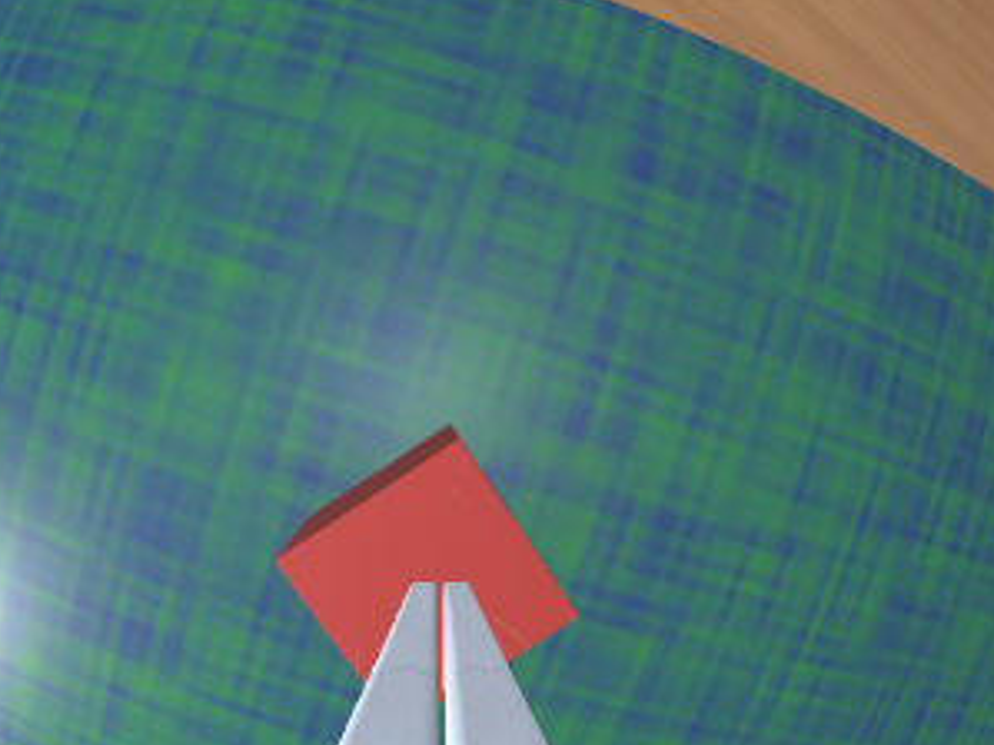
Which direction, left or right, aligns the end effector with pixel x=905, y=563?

Right.

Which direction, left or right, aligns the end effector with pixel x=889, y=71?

Right.

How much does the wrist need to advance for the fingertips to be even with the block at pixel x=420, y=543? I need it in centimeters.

That'd be 1.7 cm.

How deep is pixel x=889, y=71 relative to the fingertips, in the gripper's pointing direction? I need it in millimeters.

Approx. 102 mm.

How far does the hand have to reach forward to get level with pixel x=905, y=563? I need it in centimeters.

Close to 4.7 cm.

